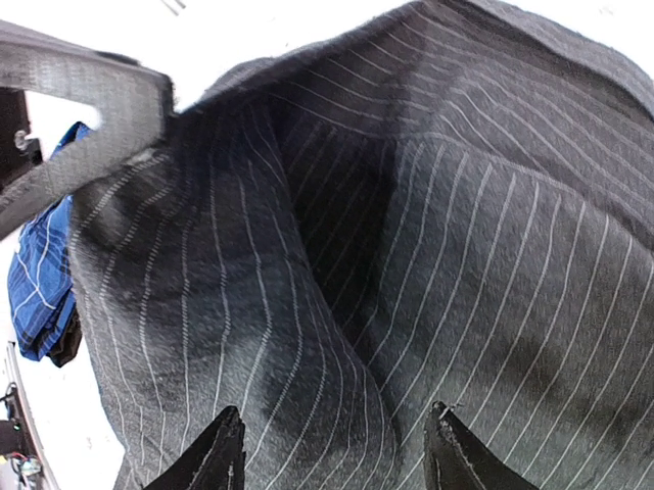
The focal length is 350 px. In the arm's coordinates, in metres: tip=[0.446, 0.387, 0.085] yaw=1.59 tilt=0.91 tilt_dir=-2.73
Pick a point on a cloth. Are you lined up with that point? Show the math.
Cloth: at (393, 219)
Spot straight below the gripper: (398, 400)
Gap right in the image ~ 0.009 m
Gap up in the image ~ 0.085 m
Image right, in the arm's axes = (cos(yaw), sin(yaw)) = (cos(1.59), sin(1.59)) = (-0.019, 1.000)
Image up, in the arm's axes = (-sin(yaw), cos(yaw)) = (-1.000, -0.019)
Move = gap right * image right + gap up * image up = 0.009 * (-0.019, 1.000) + 0.085 * (-1.000, -0.019) = (-0.085, 0.007) m
Goal = tip + move = (0.446, 0.387) + (-0.085, 0.007) = (0.361, 0.394) m
Distance to move = sqrt((-0.085)**2 + 0.007**2) = 0.085 m
Lined up (within 0.02 m)? 0.085 >= 0.02, so no
